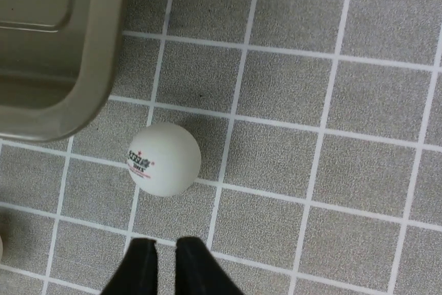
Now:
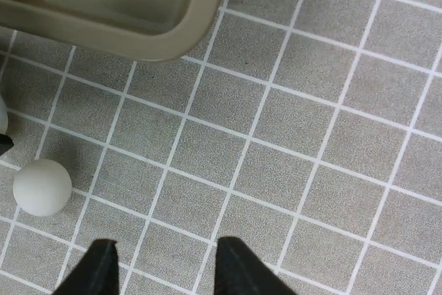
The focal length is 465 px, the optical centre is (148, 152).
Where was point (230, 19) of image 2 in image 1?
[173, 47]
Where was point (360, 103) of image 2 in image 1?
[348, 122]
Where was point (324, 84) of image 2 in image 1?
[298, 105]
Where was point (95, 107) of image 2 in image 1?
[39, 174]
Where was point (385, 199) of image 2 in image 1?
[403, 239]
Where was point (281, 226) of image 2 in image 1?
[276, 289]
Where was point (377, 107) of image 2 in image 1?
[371, 124]
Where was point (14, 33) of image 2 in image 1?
out of view
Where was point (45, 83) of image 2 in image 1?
out of view
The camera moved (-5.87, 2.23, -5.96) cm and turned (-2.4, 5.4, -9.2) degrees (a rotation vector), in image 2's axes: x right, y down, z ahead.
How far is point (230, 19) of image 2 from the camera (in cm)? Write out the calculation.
In image 1: (173, 47)
Lens distortion: small
Corrected for the turn = (173, 47) rotated by (2.4, -5.4, 9.2) degrees = (148, 29)
Disparity in x = 148 - 230 = -82 px
Pixels from centre = 148 - 148 = 0 px
Depth = (focal length * move right - pixels from centre * move ahead) / disparity = (465 * (-5.87) - 0 * (-5.96)) / (-82) = (-2729.55 - 0) / (-82) = -2729.55 / (-82) = 33.3 cm
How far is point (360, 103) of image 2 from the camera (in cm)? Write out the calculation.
In image 1: (348, 122)
Lens distortion: small
Corrected for the turn = (348, 122) rotated by (2.4, -5.4, 9.2) degrees = (302, 132)
Disparity in x = 302 - 360 = -58 px
Pixels from centre = 302 - 148 = 154 px
Depth = (focal length * move right - pixels from centre * move ahead) / disparity = (465 * (-5.87) - 154 * (-5.96)) / (-58) = (-2729.55 - (-917.84)) / (-58) = -1811.71 / (-58) = 31.2 cm
